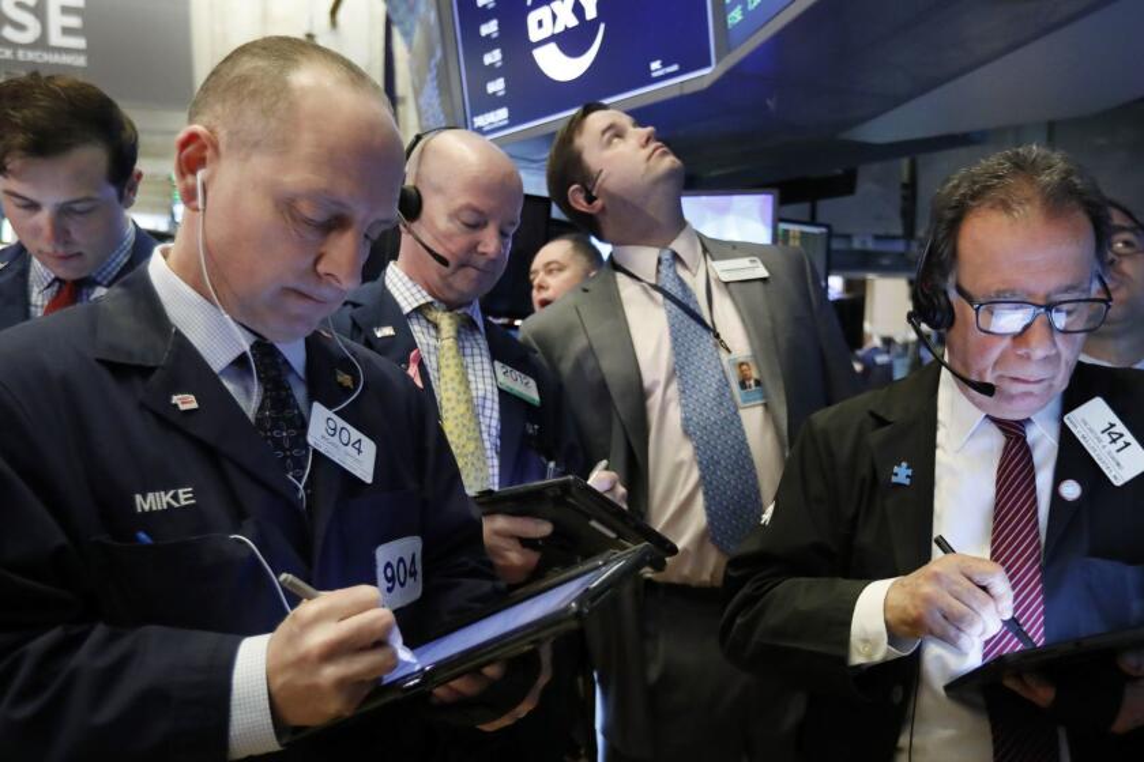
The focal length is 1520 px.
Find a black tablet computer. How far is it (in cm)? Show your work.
Location: (510, 626)
Edge pixels: (300, 735), (654, 553)
Apparent size = √((654 - 300)² + (735 - 553)²) = 398 px
Physical size ≈ 29.0 cm
Distance = focal length × physical size / apparent size = 1520 × 29.0 / 398 = 110.8 cm
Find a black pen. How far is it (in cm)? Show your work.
Location: (1004, 622)
Edge pixels: (936, 536), (1031, 647)
Apparent size = √((1031 - 936)² + (647 - 536)²) = 146 px
Physical size ≈ 12.2 cm
Distance = focal length × physical size / apparent size = 1520 × 12.2 / 146 = 127.0 cm
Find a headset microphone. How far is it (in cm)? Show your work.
Location: (967, 381)
Edge pixels: (906, 319), (990, 396)
Apparent size = √((990 - 906)² + (396 - 319)²) = 114 px
Physical size ≈ 10.3 cm
Distance = focal length × physical size / apparent size = 1520 × 10.3 / 114 = 137.3 cm
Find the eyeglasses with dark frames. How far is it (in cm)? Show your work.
Location: (1030, 310)
Edge pixels: (974, 313), (1107, 312)
Apparent size = √((1107 - 974)² + (313 - 312)²) = 133 px
Physical size ≈ 11.7 cm
Distance = focal length × physical size / apparent size = 1520 × 11.7 / 133 = 133.7 cm
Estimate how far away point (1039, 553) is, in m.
1.338
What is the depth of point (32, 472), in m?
1.089
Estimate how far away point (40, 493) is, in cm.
109.1
